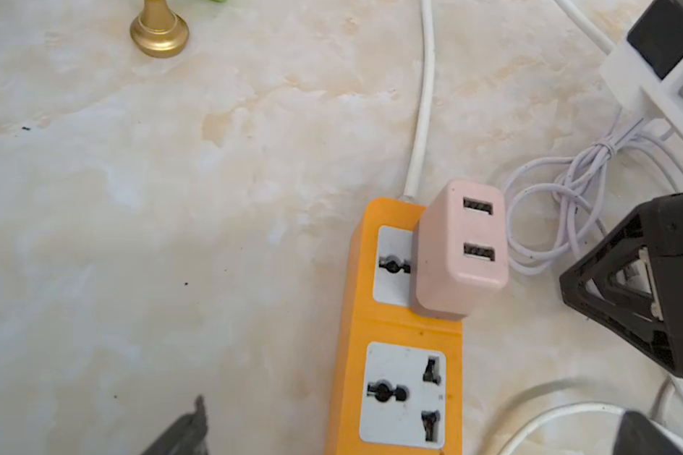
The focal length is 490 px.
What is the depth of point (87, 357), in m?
0.193
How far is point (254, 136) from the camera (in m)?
0.264
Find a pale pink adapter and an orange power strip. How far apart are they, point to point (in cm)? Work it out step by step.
Pale pink adapter: at (459, 254), depth ≈ 17.6 cm
Orange power strip: at (403, 330), depth ≈ 19.7 cm
Difference across the image ≈ 3.8 cm
Depth difference = 19.7 - 17.6 = 2.1 cm
Distance = sqrt(difference across the image^2 + depth difference^2) = sqrt(3.8^2 + 2.1^2) = 4.3 cm
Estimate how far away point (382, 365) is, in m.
0.189
